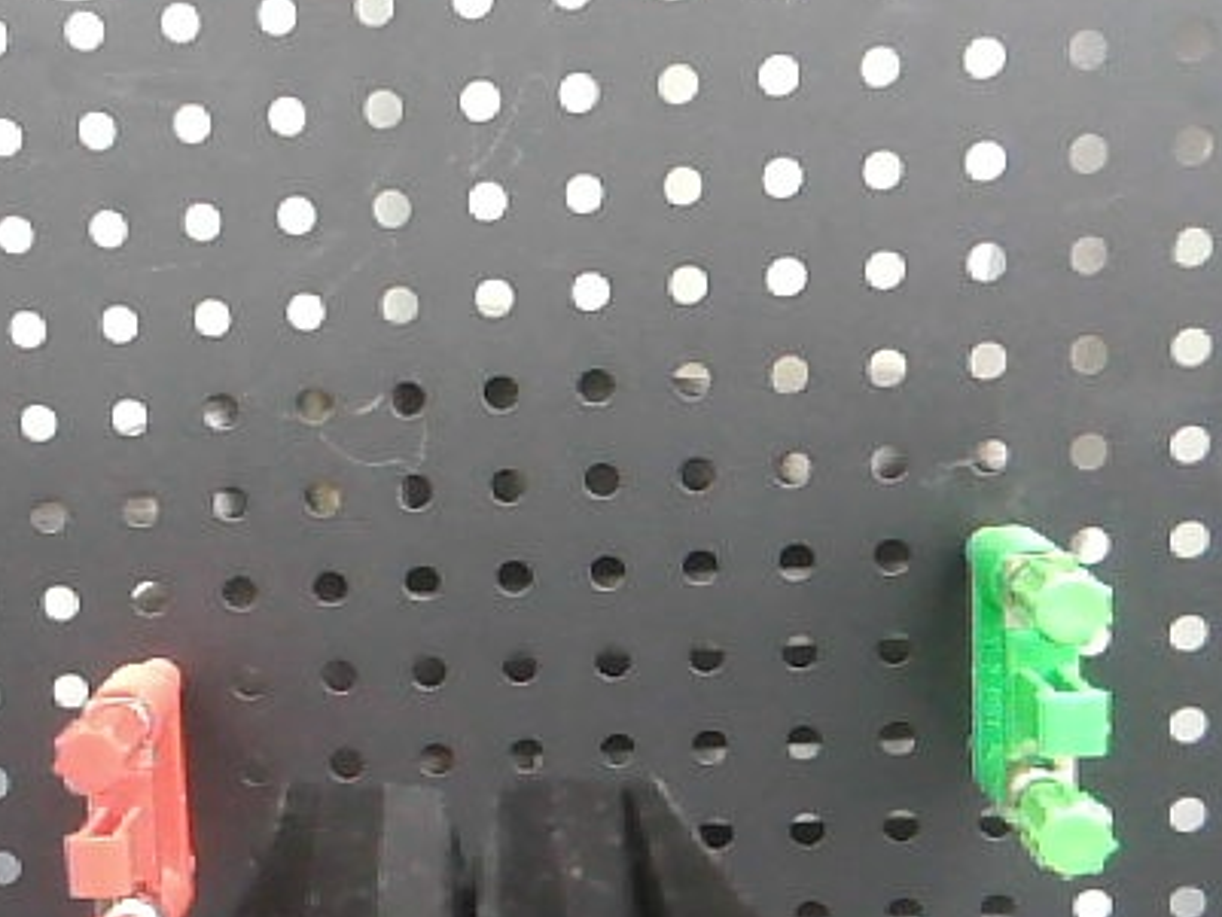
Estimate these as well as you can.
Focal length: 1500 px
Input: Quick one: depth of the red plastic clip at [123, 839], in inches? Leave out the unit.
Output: 9.3
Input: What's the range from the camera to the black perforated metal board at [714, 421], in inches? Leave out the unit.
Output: 10.1
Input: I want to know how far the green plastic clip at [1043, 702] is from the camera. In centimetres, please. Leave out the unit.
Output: 23.1
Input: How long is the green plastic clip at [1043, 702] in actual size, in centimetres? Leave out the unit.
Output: 5.3
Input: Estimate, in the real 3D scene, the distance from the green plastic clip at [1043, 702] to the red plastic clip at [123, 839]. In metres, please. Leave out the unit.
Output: 0.143
